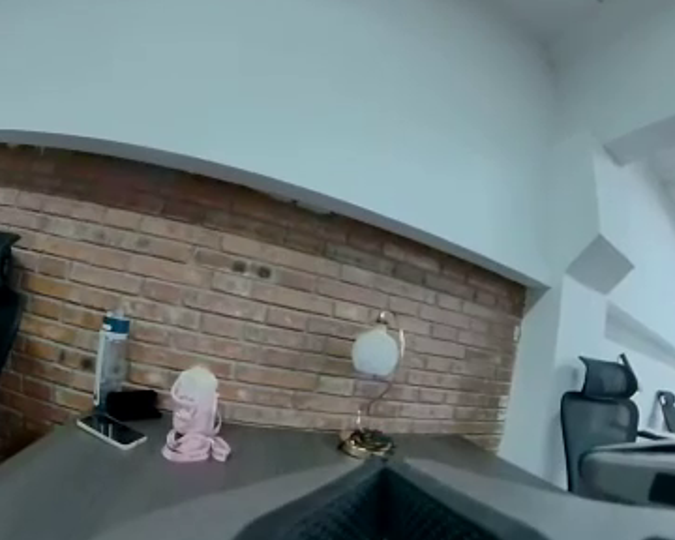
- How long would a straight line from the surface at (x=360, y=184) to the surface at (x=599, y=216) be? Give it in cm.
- Straight line: 91.0 centimeters.
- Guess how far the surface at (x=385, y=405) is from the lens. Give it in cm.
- Estimated at 84.3 centimeters.
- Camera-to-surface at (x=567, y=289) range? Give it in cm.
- Estimated at 91.4 centimeters.
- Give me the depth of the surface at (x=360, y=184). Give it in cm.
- That's 79.8 centimeters.
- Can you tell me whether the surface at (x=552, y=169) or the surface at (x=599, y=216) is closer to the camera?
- The surface at (x=599, y=216) is in front.
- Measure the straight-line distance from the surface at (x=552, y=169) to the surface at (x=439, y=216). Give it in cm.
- approx 76.7 centimeters
